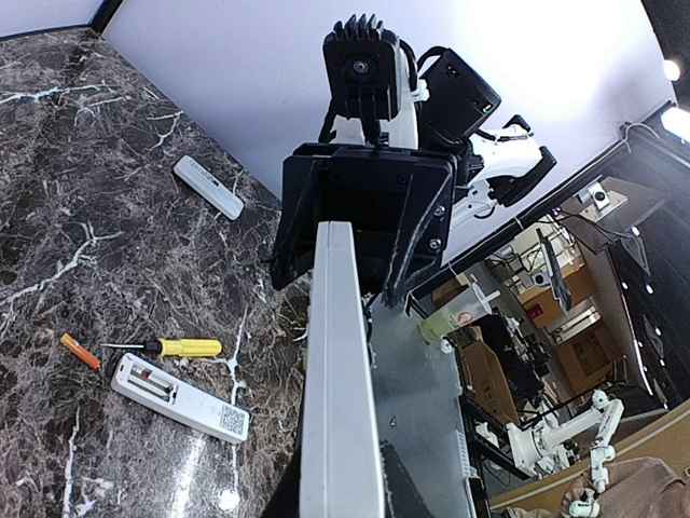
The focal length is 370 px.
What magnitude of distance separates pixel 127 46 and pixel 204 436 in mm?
794

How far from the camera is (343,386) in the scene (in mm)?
82

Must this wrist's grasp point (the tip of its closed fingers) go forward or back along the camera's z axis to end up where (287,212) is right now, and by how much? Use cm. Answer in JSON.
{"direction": "forward", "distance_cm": 9.0}

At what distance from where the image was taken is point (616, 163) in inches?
27.46

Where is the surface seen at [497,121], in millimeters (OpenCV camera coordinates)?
(340, -292, 691)

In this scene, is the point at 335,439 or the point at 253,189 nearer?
the point at 335,439

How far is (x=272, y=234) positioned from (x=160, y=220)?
0.235 metres

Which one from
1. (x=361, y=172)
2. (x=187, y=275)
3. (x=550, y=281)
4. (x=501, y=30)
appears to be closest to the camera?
(x=361, y=172)

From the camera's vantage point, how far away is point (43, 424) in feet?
0.700

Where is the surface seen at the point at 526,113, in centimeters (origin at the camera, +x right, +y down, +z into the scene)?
(40.5, -31.1, 67.4)

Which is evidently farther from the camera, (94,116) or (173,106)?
(173,106)

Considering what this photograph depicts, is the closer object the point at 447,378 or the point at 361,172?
the point at 361,172

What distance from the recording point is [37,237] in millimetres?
293

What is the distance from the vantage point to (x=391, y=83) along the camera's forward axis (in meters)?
0.171

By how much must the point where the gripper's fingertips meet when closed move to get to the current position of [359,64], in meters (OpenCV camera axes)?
(0.009, -0.151, 0.073)

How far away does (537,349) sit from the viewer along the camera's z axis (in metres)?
3.528

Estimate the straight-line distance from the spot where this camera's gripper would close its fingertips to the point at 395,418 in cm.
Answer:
57.0

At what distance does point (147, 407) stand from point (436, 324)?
0.748m

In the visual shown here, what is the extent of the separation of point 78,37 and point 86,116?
9.86 inches

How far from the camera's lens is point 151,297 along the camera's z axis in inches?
14.97

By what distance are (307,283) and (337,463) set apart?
1.951 feet

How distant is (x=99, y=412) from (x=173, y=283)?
0.190 metres

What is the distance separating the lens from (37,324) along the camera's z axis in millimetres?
254

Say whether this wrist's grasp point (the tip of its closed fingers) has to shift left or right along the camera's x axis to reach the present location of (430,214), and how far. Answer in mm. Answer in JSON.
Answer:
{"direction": "right", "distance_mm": 45}

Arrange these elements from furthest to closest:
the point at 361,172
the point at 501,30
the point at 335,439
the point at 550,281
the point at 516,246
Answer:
the point at 516,246
the point at 550,281
the point at 501,30
the point at 361,172
the point at 335,439

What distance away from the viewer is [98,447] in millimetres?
242

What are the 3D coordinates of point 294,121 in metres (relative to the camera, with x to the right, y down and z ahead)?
(-0.085, -0.288, 0.731)
